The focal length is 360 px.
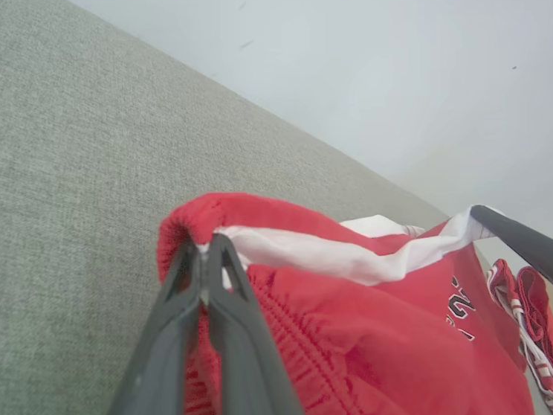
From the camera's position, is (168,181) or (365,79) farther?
(365,79)

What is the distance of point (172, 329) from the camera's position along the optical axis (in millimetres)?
70

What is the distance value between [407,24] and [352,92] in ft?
0.359

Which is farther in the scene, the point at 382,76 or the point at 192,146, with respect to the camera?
the point at 382,76

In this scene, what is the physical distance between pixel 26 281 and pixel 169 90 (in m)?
0.187

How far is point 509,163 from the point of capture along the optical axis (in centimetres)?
85.4

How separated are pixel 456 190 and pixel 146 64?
78.0 centimetres

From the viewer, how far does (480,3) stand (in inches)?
22.14

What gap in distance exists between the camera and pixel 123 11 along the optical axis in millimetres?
425

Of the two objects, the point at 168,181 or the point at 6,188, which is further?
the point at 168,181

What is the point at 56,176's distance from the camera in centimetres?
13.9

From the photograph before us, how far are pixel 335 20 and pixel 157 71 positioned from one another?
13.10 inches

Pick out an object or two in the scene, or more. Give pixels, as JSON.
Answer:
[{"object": "garment", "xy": [392, 355]}]

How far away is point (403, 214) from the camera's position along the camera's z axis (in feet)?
1.502

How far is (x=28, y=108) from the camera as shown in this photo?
0.151m

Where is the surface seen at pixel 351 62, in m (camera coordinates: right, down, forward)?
(0.105, -0.209, 0.574)

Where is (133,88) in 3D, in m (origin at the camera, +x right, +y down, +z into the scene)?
(-0.090, -0.077, 0.224)

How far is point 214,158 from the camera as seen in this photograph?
237 millimetres
